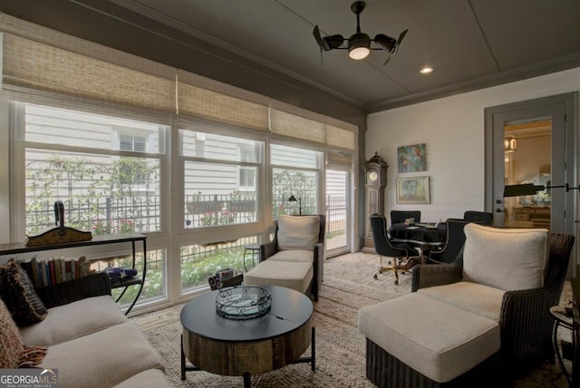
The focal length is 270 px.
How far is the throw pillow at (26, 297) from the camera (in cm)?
161.3
